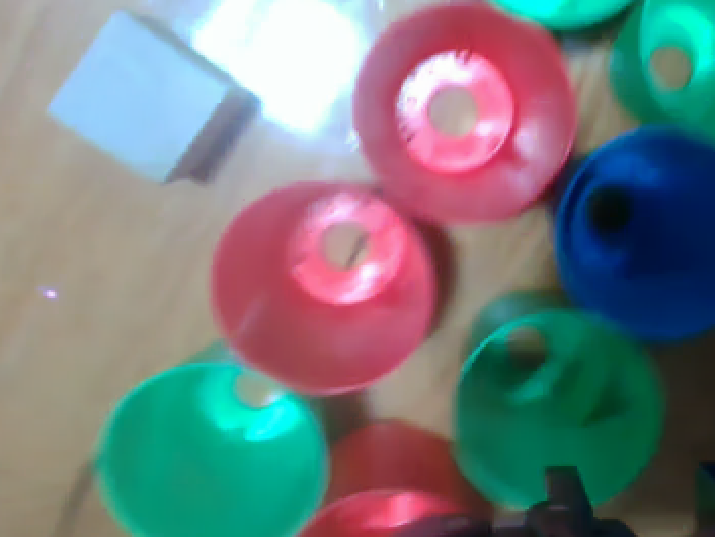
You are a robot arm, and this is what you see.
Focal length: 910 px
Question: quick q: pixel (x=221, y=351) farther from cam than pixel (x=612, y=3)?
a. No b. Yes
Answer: b

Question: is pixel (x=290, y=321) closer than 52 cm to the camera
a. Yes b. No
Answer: a

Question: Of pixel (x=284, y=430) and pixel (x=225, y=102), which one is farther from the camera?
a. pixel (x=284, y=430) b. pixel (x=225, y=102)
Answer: a

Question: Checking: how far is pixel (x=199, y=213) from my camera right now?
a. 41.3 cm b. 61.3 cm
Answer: a

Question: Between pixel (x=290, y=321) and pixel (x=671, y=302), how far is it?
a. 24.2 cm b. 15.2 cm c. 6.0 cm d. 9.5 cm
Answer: b

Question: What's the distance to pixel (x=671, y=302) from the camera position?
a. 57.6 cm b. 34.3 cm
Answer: b

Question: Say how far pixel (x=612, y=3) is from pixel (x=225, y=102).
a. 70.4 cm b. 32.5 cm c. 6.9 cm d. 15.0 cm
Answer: d

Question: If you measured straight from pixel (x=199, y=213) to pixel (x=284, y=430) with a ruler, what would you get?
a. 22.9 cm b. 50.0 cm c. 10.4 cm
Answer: c

